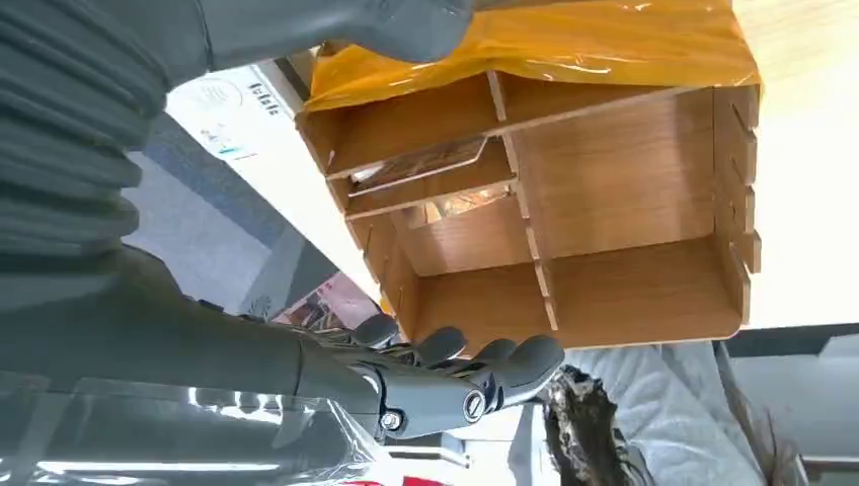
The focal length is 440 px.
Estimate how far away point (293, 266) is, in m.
1.25
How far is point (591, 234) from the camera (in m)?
0.27
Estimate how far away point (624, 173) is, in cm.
24.5
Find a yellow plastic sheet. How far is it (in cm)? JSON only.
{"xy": [567, 41], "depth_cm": 17.9}
